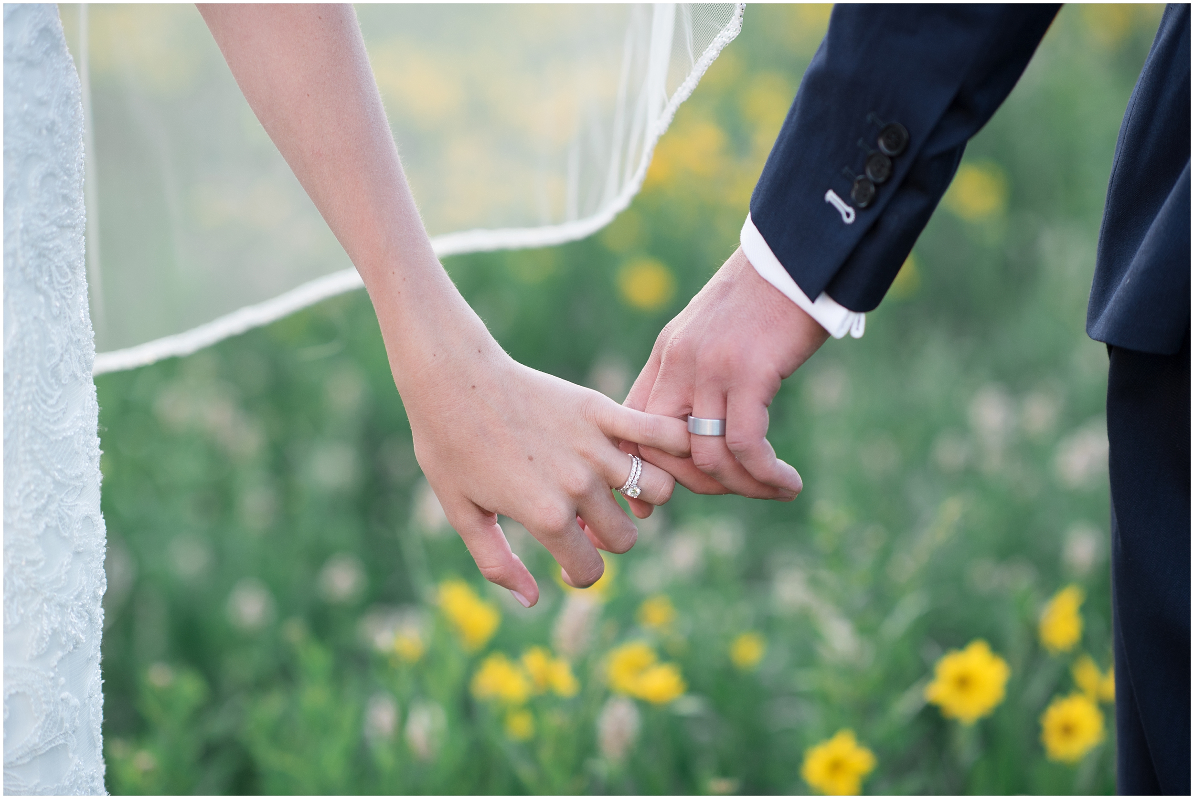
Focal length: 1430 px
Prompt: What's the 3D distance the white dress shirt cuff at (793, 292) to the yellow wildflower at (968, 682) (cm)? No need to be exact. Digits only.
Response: 37

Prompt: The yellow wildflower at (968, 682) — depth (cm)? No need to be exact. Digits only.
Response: 97

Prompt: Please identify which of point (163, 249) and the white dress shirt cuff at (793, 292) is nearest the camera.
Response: white dress shirt cuff at (793, 292)

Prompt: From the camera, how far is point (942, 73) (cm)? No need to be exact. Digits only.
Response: 70

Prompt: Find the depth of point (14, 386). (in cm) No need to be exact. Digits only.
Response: 67

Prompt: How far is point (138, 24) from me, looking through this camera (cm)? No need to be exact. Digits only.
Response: 100

